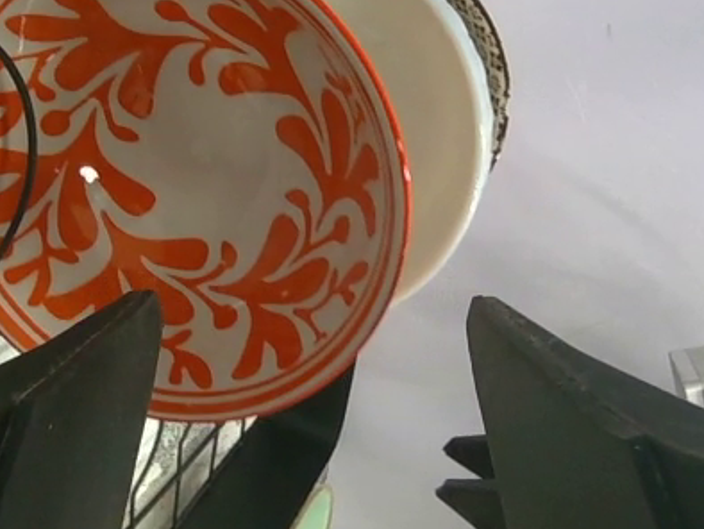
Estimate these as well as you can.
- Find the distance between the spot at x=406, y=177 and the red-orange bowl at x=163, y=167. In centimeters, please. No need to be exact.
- ~7 centimeters
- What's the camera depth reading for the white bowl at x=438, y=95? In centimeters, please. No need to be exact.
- ~18 centimeters
